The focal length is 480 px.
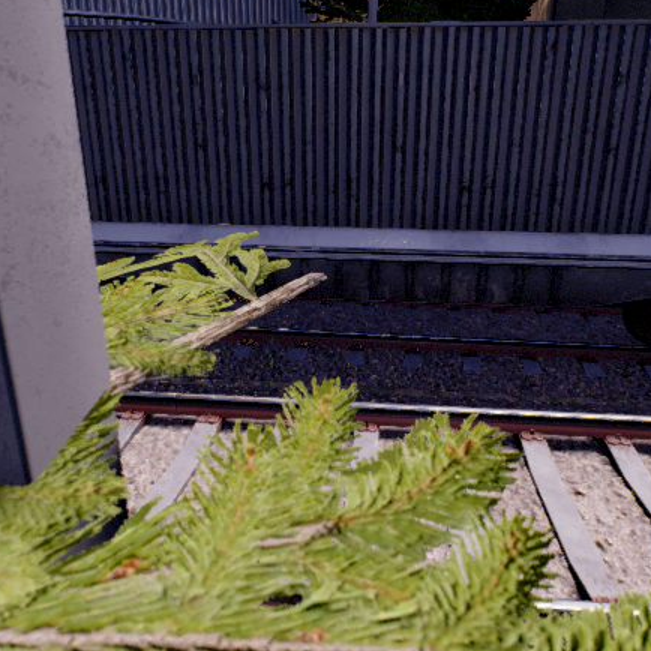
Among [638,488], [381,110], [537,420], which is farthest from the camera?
[381,110]

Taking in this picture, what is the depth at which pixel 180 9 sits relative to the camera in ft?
37.2

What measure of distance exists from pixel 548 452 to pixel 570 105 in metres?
3.93

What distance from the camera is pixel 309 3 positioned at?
9.83m

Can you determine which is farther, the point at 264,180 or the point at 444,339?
the point at 444,339

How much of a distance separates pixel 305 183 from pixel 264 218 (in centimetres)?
70

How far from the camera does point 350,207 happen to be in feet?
19.8

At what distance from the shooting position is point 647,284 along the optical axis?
5.72 meters

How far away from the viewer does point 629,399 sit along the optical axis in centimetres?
552

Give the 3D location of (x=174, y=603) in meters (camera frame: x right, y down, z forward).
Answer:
(-0.14, 0.26, 0.49)

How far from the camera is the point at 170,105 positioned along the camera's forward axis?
599cm

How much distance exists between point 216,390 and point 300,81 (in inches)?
152

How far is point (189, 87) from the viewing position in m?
5.89

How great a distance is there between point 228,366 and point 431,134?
392cm

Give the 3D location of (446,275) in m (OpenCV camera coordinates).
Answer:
(1.56, -0.67, 6.03)

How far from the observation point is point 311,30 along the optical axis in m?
5.43

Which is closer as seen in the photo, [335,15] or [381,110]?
[381,110]

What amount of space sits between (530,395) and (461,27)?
4.40 m

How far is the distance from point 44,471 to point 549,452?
4.43 metres

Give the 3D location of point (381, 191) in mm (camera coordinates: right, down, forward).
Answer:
(728, -1724, 5941)

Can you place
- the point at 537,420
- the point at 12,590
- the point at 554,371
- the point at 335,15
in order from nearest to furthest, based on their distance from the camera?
the point at 12,590 < the point at 537,420 < the point at 554,371 < the point at 335,15

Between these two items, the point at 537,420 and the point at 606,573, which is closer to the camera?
the point at 606,573

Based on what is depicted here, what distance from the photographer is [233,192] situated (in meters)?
6.24
